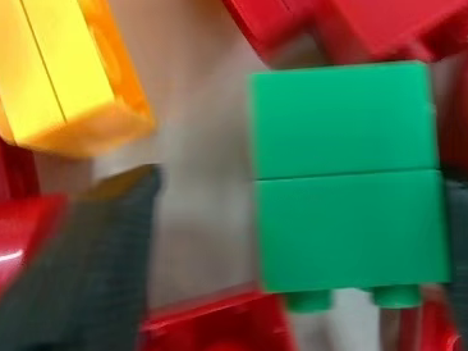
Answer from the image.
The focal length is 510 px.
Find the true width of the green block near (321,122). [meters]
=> 0.019 m
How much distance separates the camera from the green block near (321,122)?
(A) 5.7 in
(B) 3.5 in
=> B
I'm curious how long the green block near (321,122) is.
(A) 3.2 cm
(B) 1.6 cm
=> A
